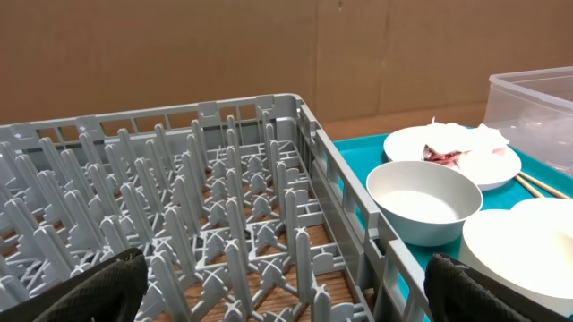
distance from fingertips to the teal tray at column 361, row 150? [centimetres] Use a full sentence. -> Distance from the claw tips to the teal tray is estimated at 43.5 centimeters.
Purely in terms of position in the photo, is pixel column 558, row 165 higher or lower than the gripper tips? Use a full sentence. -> Pixel column 558, row 165 is higher in the photo.
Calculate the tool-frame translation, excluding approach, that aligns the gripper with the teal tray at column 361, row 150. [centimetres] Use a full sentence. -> To line the gripper up with the teal tray at column 361, row 150 in its own frame, it should move 12.8 centimeters to the right and 13.3 centimeters down.
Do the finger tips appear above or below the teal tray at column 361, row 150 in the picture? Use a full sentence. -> The finger tips appear below the teal tray at column 361, row 150 in the picture.
